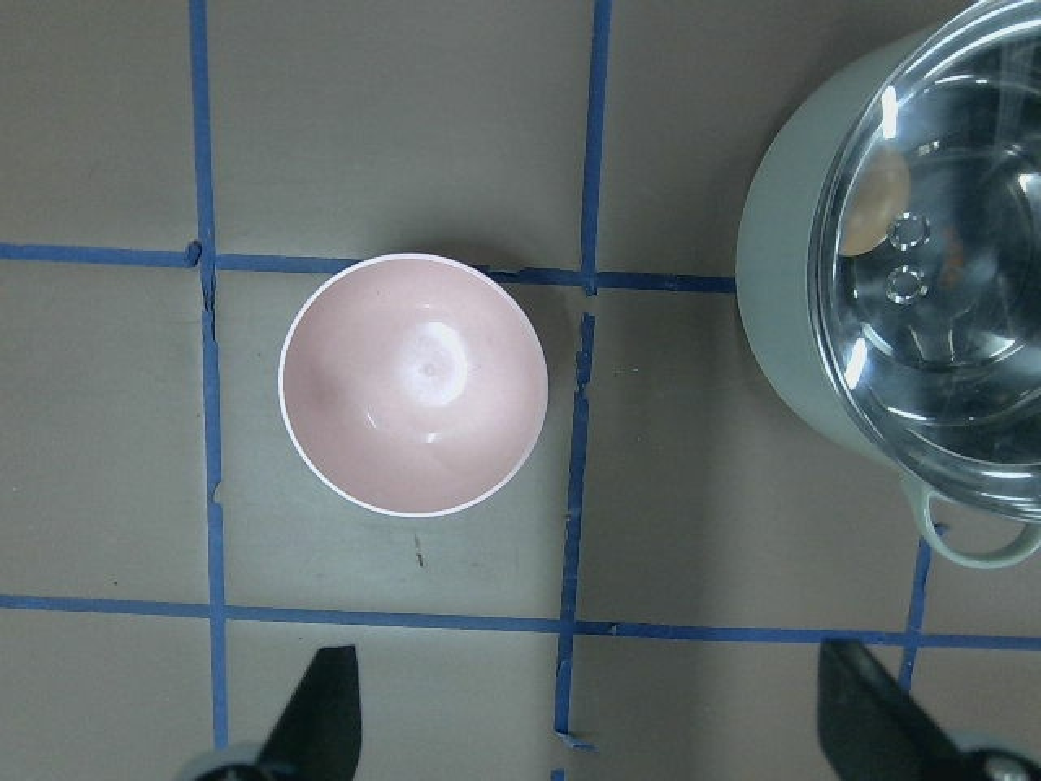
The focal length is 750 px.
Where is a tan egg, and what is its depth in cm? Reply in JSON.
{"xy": [880, 194], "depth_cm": 39.4}
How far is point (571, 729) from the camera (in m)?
0.533
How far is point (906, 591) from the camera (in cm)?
51.4
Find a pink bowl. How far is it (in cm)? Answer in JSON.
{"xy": [413, 386], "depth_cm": 47.5}
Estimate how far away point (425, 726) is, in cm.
53.2
